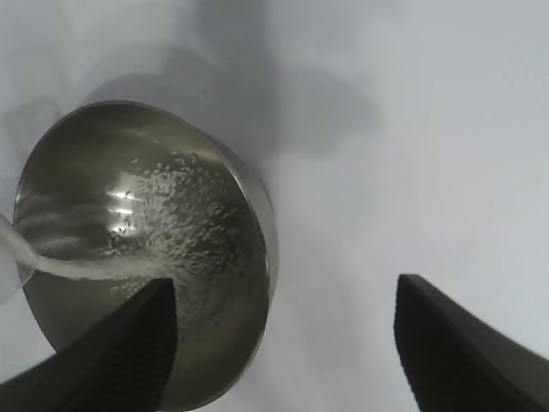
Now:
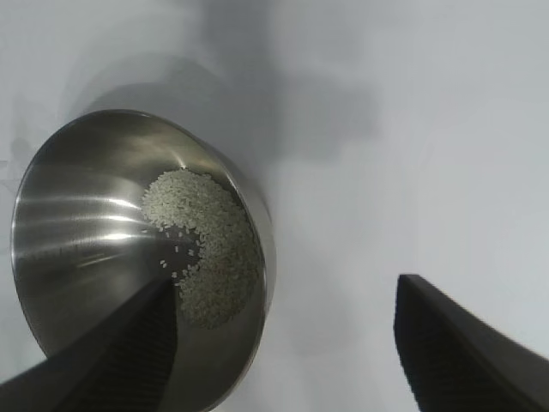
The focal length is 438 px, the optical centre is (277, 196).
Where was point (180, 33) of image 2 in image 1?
[174, 21]
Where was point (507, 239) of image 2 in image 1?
[509, 218]
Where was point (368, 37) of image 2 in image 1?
[364, 18]
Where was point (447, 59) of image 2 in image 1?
[445, 38]
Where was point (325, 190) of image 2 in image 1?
[325, 176]
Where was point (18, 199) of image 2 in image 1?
[18, 197]
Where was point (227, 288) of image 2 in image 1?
[231, 277]
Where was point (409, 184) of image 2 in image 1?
[410, 167]
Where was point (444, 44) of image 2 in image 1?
[442, 22]
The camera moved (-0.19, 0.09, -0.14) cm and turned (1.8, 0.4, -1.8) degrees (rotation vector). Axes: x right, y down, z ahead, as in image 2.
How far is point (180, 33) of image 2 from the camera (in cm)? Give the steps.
Match in image 1: (174, 21)
Lens distortion: small
With the camera's turn undone = (174, 21) rotated by (-1.8, -0.4, 1.8) degrees = (177, 33)
Parallax in x = 177 − 180 = -3 px, too small to triangulate
Depth by eye ≈ 34.9 cm
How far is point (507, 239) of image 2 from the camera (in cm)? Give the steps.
Match in image 1: (509, 218)
Lens distortion: small
With the camera's turn undone = (509, 218) rotated by (-1.8, -0.4, 1.8) degrees = (505, 239)
Parallax in x = 505 − 507 = -2 px, too small to triangulate
Depth by eye ≈ 28.9 cm
